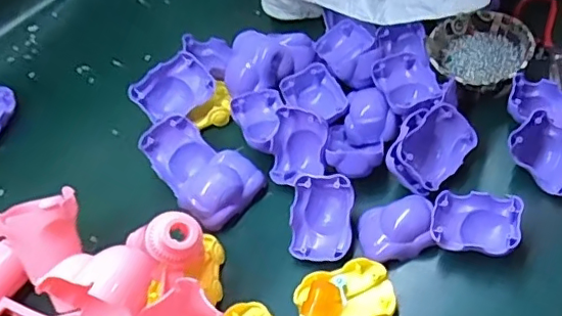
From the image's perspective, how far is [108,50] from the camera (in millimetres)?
832

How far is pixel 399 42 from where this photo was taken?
0.674 meters

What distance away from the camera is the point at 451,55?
0.646 metres

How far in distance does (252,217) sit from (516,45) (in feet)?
1.149

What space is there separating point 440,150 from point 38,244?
0.371 metres

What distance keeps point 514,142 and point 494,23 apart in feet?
0.643

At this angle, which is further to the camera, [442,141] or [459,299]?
[442,141]

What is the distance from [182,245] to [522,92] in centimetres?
37.2

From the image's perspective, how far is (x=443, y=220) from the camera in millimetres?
505

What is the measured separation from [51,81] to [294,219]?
0.428 meters

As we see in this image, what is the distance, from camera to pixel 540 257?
0.491m

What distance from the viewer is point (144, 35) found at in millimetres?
839

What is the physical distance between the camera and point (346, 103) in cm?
62.3

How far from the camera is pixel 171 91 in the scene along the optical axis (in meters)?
0.697

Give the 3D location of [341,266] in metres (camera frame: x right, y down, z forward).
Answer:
(0.058, 0.099, 0.514)

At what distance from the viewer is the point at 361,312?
48.3 centimetres

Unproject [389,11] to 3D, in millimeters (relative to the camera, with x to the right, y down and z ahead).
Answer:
(129, -168, 659)

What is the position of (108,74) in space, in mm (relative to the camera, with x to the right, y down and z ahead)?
(-202, -102, 799)

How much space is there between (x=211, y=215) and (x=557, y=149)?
0.347 metres
